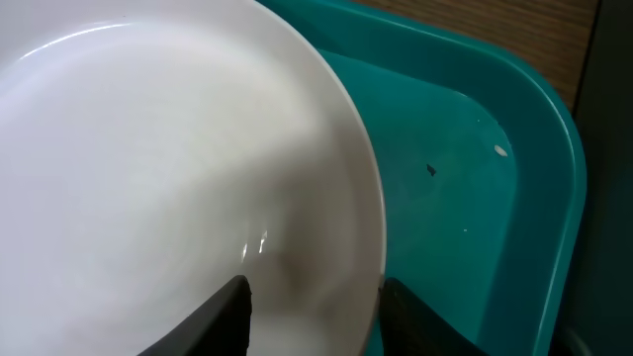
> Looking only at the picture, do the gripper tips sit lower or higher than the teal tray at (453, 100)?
lower
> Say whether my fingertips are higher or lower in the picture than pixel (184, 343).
higher
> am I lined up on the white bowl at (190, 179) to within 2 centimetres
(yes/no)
no
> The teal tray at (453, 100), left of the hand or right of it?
right
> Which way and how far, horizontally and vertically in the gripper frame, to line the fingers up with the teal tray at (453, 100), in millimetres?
right by 56 millimetres and up by 46 millimetres
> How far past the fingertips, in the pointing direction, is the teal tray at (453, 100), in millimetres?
59 millimetres
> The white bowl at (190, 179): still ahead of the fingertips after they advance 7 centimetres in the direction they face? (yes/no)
no
